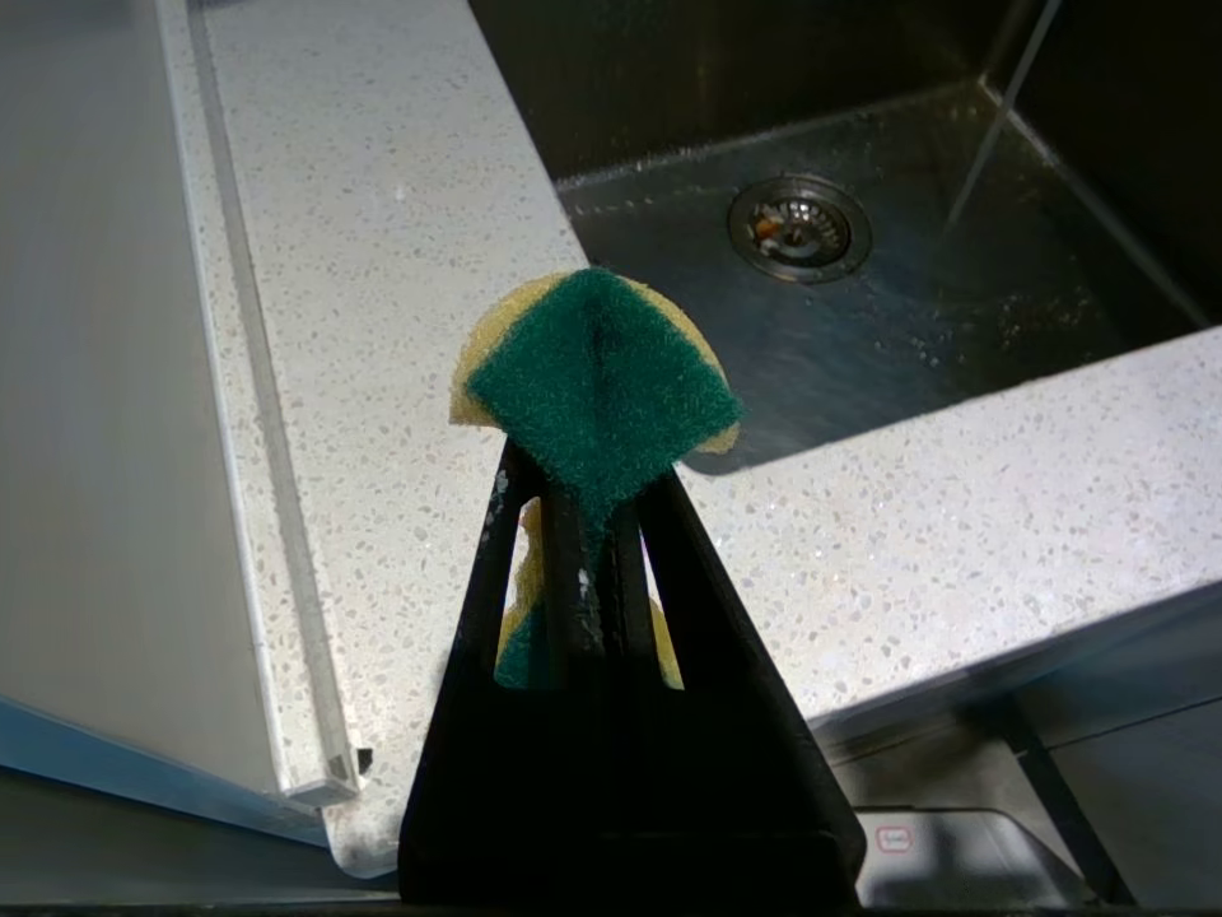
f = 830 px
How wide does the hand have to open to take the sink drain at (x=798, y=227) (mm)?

about 116 mm

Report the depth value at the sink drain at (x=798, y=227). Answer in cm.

about 69.9 cm

